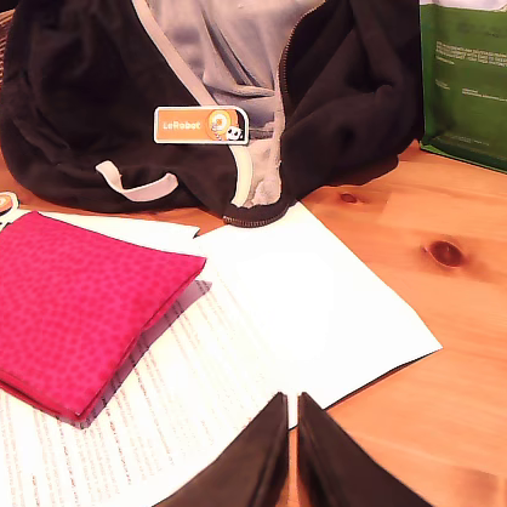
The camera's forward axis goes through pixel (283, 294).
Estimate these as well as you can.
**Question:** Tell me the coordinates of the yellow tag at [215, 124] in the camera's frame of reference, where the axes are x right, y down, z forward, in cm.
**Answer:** (-6.7, -16.7, 54.0)

